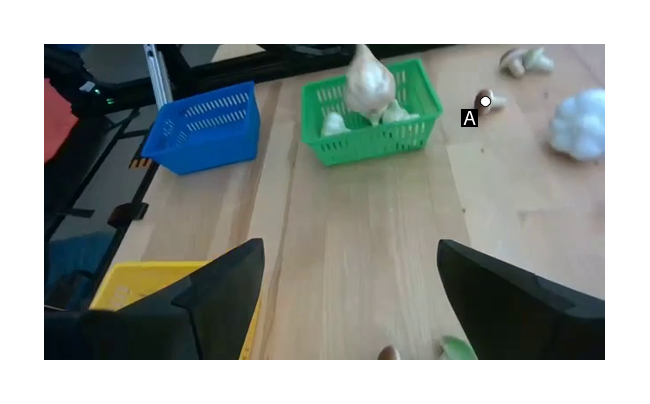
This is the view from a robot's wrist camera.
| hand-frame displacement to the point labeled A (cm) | 18 to the right; 5 up; 26 forward |
